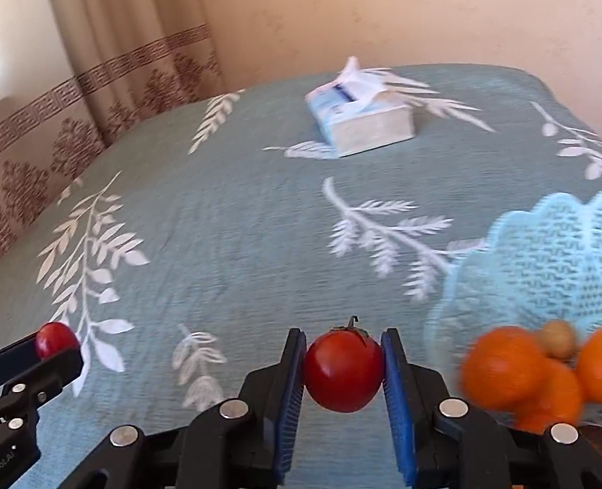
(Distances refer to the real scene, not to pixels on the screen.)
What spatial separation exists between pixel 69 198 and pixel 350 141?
0.444 meters

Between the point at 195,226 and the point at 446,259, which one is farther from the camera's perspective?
the point at 195,226

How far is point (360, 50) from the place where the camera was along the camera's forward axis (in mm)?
1025

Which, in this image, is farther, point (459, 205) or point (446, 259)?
point (459, 205)

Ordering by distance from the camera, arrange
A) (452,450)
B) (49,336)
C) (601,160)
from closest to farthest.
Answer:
1. (452,450)
2. (49,336)
3. (601,160)

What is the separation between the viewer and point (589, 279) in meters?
0.172

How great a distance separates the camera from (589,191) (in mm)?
240

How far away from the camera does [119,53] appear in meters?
0.689

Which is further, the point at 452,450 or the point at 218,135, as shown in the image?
the point at 218,135

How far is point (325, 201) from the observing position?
1.081ft

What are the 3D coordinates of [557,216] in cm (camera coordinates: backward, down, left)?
(-17.7, -1.7, -15.1)

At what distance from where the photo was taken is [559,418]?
0.114 meters

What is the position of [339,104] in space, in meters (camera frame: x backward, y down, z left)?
(-0.380, -0.153, -0.039)

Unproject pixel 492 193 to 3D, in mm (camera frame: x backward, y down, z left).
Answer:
(-281, -44, -163)

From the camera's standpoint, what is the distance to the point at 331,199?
1.078 feet

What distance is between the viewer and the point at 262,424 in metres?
0.077

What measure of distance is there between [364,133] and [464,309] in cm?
25.4

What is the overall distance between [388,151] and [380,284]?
180 mm

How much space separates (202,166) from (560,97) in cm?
119.0

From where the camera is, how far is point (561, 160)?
0.286 meters

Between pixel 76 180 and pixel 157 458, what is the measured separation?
62.5 centimetres

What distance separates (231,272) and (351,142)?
188 millimetres

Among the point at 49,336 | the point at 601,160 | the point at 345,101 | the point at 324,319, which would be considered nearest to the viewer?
the point at 49,336
